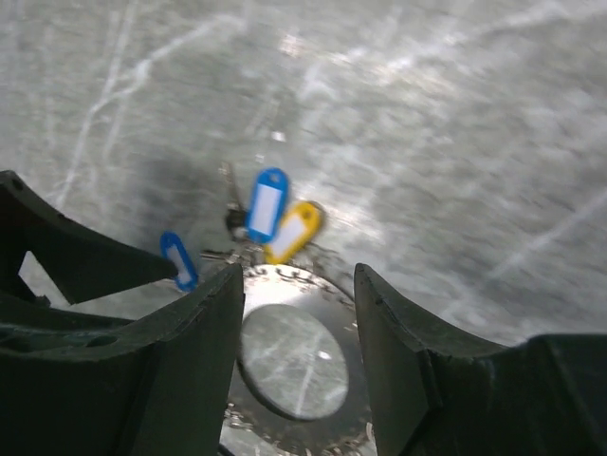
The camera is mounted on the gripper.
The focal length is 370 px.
Q: In the real world, how long is the blue tag at pixel (x=270, y=189)? A rough figure will do.
A: 5 cm
Q: What distance is the blue tag at pixel (x=270, y=189) from the camera at? A rough figure will do.
A: 23 cm
